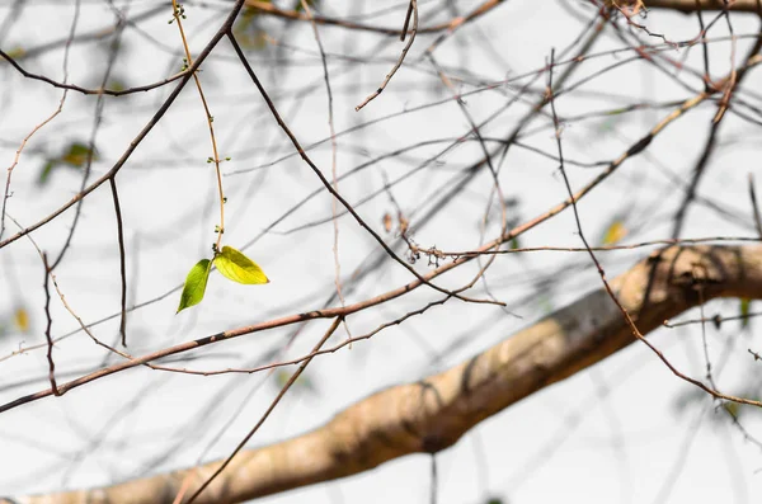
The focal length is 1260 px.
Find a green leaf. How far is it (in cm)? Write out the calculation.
Pixel: (239, 267)
Endpoints: (215, 255), (267, 282)
Apparent span = √((267 − 215)² + (282 − 255)²) = 59 px
True span ≈ 4.8 cm
Distance from the camera = focal length × true span / apparent span = 1260 × 4.8 / 59 = 102.5 cm
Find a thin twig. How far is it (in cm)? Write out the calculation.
Pixel: (121, 259)
Endpoints: (114, 175), (126, 345)
Apparent span = √((126 − 114)² + (345 − 175)²) = 170 px
True span ≈ 14.0 cm
Distance from the camera = focal length × true span / apparent span = 1260 × 14.0 / 170 = 103.8 cm
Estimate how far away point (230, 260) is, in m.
1.04
